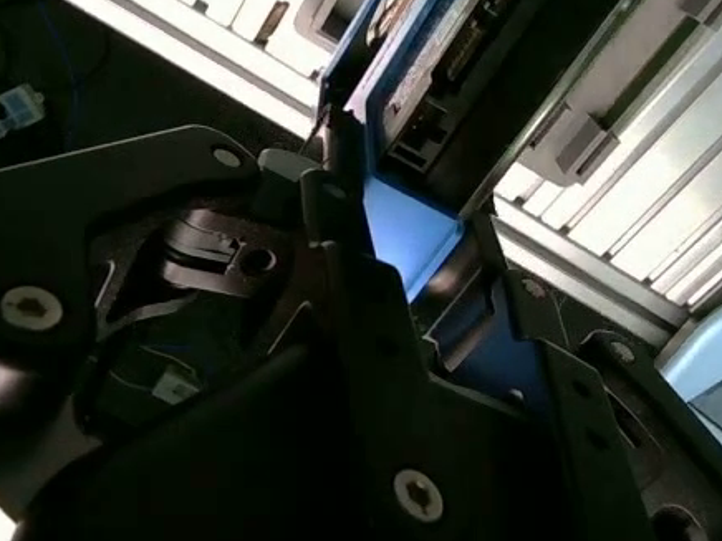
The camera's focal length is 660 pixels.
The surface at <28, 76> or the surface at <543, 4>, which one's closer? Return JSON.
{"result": "surface at <543, 4>"}
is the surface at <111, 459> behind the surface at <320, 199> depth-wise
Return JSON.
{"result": false}
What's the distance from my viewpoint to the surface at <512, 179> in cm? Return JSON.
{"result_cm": 43.3}
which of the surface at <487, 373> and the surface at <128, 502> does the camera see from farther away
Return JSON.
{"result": "surface at <487, 373>"}
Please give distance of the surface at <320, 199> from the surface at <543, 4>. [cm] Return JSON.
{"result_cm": 5.8}
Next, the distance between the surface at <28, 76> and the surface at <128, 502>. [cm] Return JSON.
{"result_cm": 139.3}
